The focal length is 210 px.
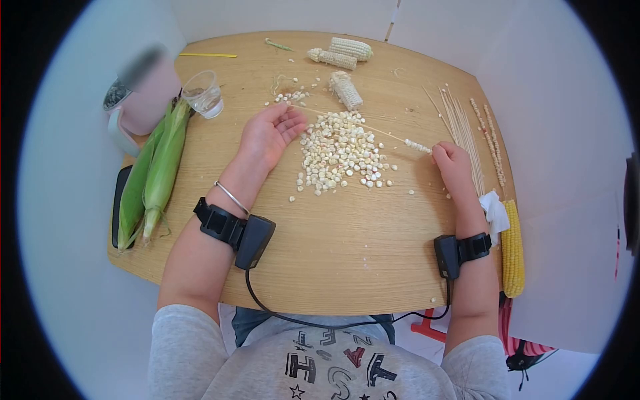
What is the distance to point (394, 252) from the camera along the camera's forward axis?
0.958 feet

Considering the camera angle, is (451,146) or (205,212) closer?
(205,212)

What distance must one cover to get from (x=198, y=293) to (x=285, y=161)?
22.7 centimetres

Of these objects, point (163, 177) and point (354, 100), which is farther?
point (354, 100)

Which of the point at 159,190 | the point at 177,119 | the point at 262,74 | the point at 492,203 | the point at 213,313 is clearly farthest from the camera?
the point at 262,74

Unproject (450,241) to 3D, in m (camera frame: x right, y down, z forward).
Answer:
(0.182, 0.055, 0.265)

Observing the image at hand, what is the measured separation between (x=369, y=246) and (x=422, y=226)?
98 mm

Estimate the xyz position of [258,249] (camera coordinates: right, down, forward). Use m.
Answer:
(-0.087, 0.055, 0.240)

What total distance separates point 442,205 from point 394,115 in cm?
19.0

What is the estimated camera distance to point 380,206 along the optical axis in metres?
0.307

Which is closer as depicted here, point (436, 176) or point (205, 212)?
point (205, 212)

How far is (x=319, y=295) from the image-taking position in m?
0.269

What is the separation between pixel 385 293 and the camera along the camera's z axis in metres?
0.275

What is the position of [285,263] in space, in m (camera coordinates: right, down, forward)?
(-0.061, 0.082, 0.276)

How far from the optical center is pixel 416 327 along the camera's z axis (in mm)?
854

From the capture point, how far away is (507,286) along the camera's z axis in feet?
0.884

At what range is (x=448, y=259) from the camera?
26.1 cm

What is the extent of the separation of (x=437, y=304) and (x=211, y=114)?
0.520m

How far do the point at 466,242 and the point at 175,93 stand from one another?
1.914 ft

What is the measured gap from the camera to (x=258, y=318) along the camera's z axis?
0.365 m

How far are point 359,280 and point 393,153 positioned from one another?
0.212 metres

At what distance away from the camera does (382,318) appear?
40.2 centimetres

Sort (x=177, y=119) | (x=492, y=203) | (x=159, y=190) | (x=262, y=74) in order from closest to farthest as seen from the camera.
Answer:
(x=159, y=190), (x=177, y=119), (x=492, y=203), (x=262, y=74)
